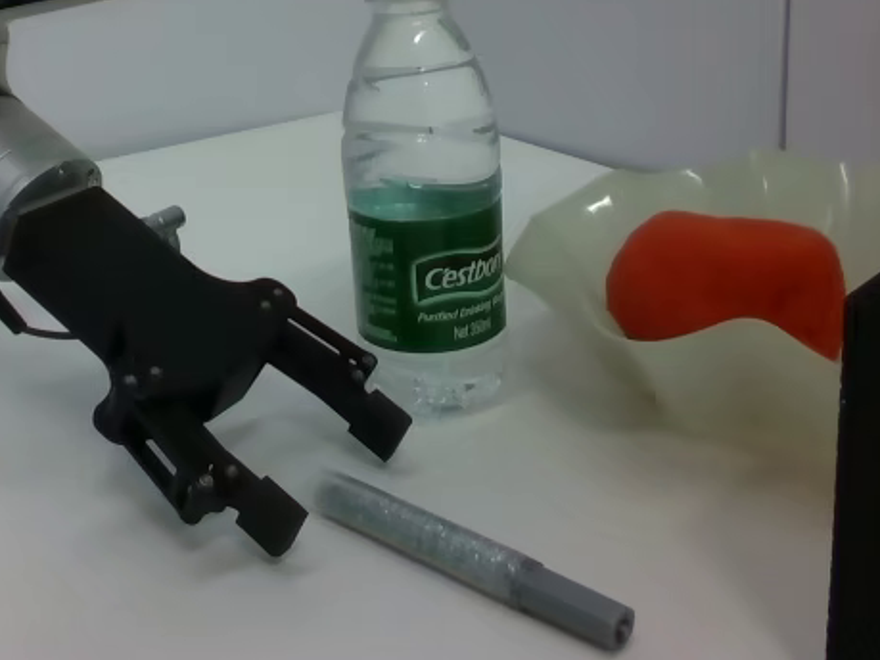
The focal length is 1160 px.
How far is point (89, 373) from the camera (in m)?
0.521
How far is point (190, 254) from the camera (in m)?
0.659
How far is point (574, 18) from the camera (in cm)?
74.6
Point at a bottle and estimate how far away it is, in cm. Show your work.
Location: (422, 141)
Opposite edges: (346, 180), (499, 175)
Span in the image = √((499 − 346)² + (180 − 175)²) = 153 px
True span ≈ 5.7 cm
Depth = focal length × true span / span in the image = 1160 × 5.7 / 153 = 43.2 cm
